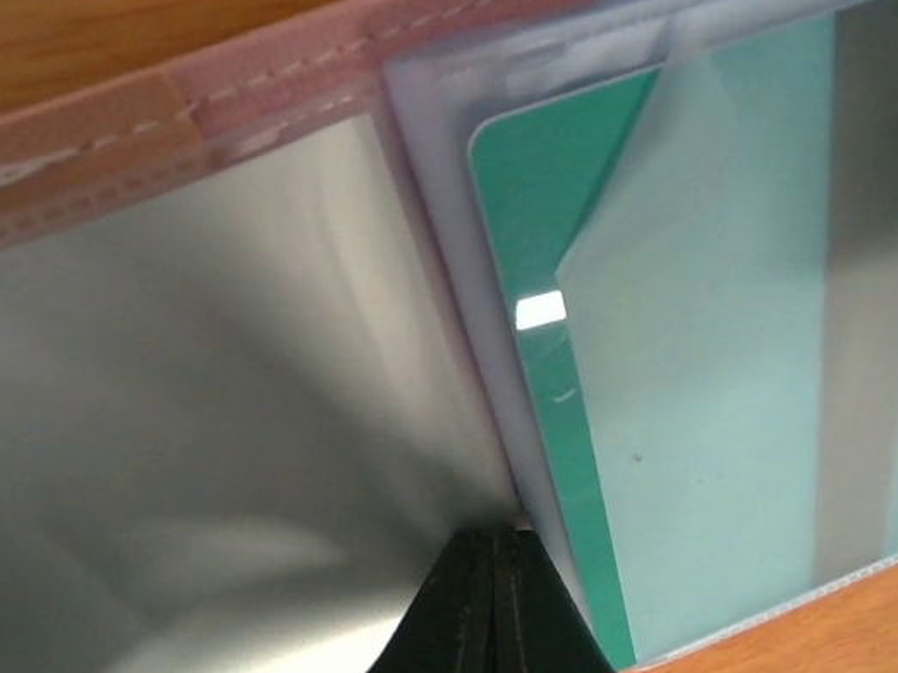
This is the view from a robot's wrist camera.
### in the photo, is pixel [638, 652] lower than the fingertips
Yes.

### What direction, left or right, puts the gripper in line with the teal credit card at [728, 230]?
For the teal credit card at [728, 230], it's right.

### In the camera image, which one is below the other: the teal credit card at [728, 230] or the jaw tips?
In the camera image, the jaw tips are below the teal credit card at [728, 230].

